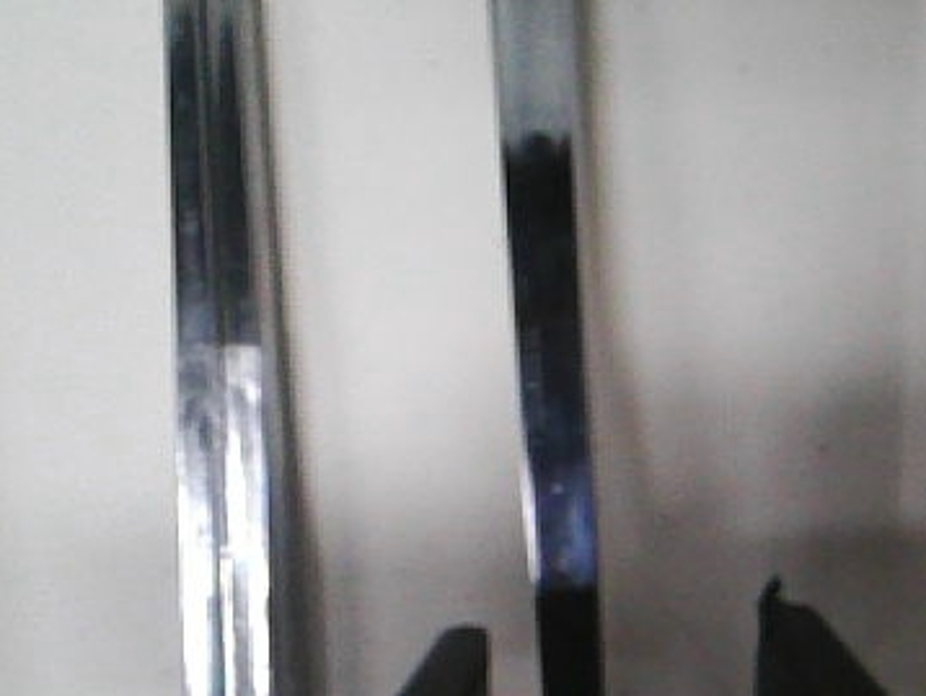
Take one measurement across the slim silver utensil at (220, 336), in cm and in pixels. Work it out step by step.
Physical size ≈ 1.0 cm
Edges: (176, 337), (274, 335)
Apparent size = √((274 − 176)² + (337 − 335)²) = 98 px
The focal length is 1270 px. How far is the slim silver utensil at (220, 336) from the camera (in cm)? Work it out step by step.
Distance from the camera = focal length × physical size ÷ apparent size = 1270 × 1.0 ÷ 98 = 13.0 cm
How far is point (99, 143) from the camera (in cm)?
13.7
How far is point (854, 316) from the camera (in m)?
0.128
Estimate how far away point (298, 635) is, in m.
0.140
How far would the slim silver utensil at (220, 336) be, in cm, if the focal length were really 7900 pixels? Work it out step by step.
Distance from the camera = focal length × physical size ÷ apparent size = 7900 × 1.0 ÷ 98 = 80.6 cm
